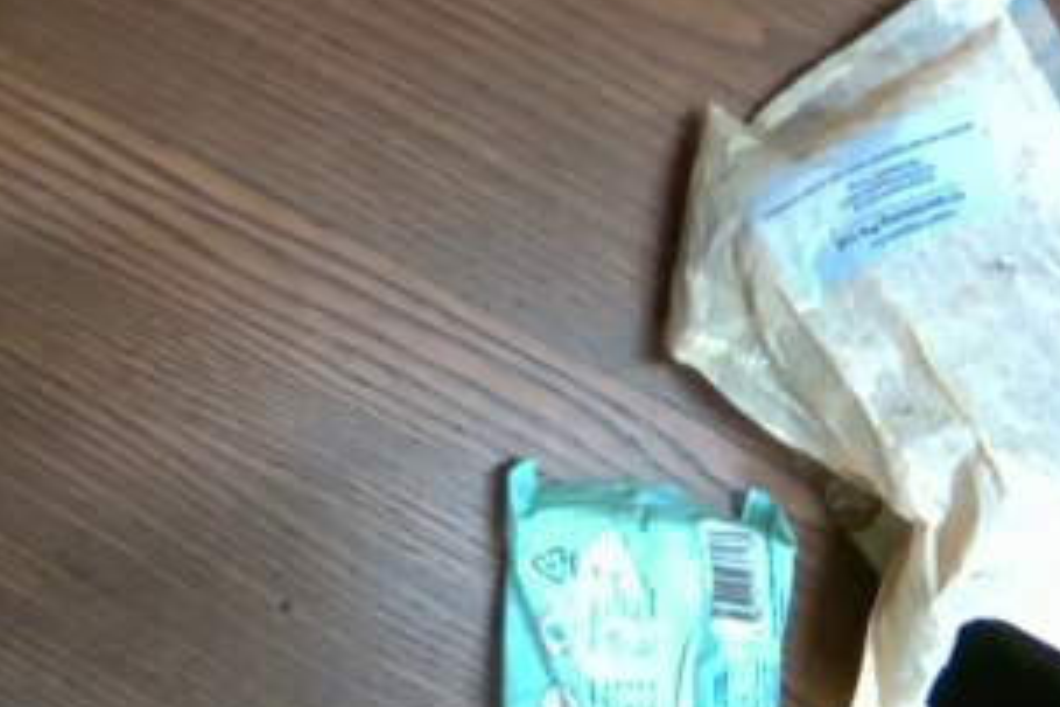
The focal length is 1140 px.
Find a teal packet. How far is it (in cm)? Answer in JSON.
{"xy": [645, 603], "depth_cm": 29.5}
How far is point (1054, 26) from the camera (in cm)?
33.8
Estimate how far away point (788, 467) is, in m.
0.329
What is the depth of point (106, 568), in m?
0.303
